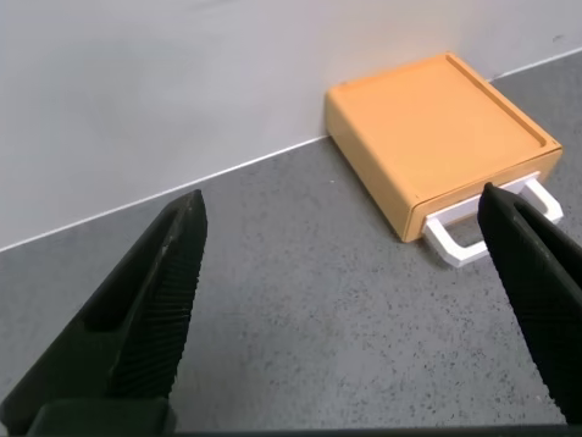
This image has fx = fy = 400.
**Question:** Depth of the surface at (354, 45) from the viewer?
**Answer:** around 482 mm

**Question:** Depth of the handle at pixel (458, 254) from the viewer?
**Answer:** around 393 mm

**Question:** Depth of the surface at (249, 226) from the viewer?
**Answer:** around 493 mm

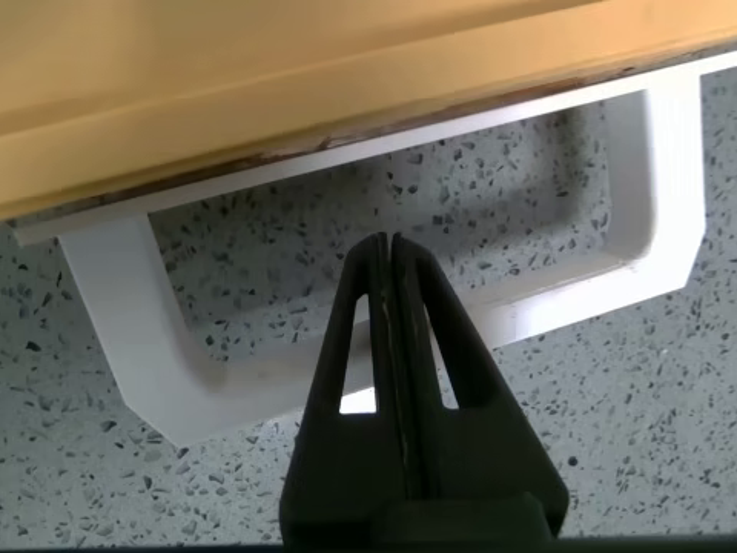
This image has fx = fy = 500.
**Question:** Depth of the surface at (524, 440) from the viewer?
**Answer:** around 77 mm

**Question:** Depth of the surface at (69, 275) from the viewer?
**Answer:** around 133 mm

**Question:** Depth of the surface at (306, 97) from the viewer?
**Answer:** around 65 mm

